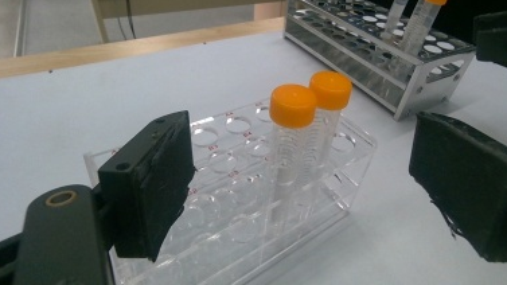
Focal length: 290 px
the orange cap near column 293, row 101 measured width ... 20 millimetres.
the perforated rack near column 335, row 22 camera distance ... 373 millimetres.
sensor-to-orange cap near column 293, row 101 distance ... 128 millimetres.
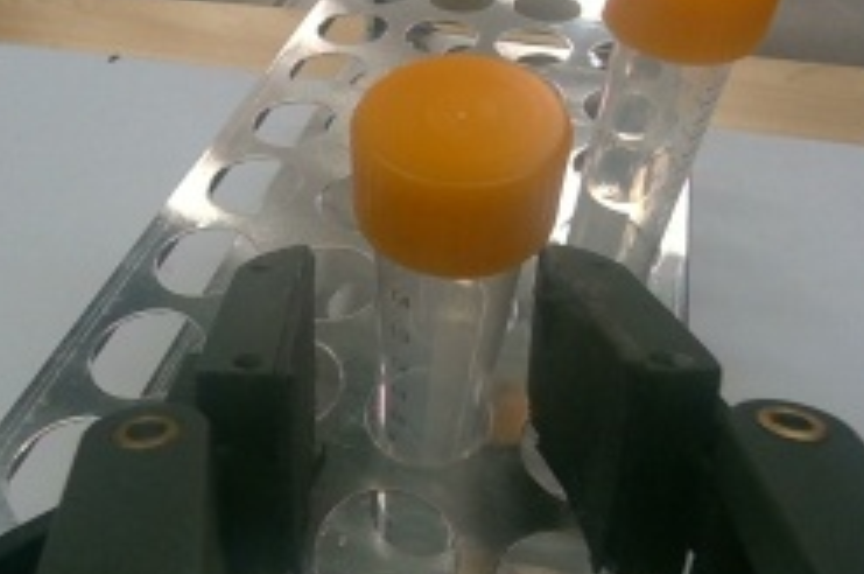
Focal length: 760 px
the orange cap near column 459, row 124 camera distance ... 69 millimetres.
